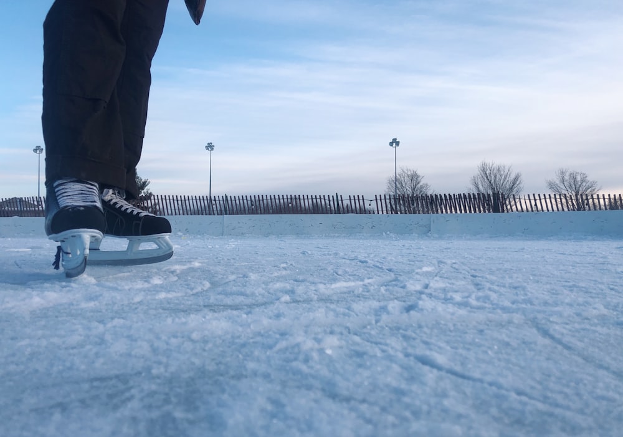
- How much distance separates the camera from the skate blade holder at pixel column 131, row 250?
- Roughly 55.8in from the viewpoint.
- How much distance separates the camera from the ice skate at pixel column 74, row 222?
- Roughly 44.9in from the viewpoint.
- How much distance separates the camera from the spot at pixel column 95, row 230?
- Roughly 45.7in from the viewpoint.
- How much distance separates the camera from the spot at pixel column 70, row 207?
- Roughly 45.3in from the viewpoint.
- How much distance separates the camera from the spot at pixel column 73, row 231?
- Roughly 44.9in from the viewpoint.
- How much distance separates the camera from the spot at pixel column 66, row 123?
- Roughly 46.9in from the viewpoint.
